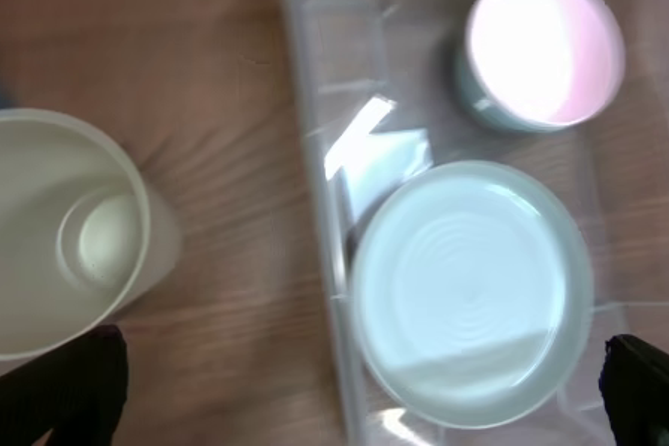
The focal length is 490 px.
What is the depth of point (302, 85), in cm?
38.0
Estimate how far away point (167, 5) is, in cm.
36.8
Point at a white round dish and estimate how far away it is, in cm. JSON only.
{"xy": [474, 290], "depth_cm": 36.9}
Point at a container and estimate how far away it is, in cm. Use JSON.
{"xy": [623, 182], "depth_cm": 43.6}
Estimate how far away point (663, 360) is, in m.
0.08
